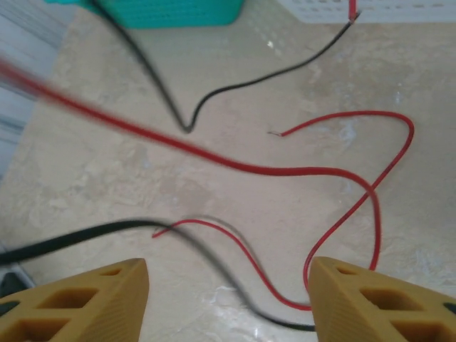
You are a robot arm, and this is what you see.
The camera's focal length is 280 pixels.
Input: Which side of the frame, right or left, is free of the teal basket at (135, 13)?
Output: right
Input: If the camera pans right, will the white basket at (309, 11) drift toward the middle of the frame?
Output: yes
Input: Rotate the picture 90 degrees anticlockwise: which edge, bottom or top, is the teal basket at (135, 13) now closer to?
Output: bottom
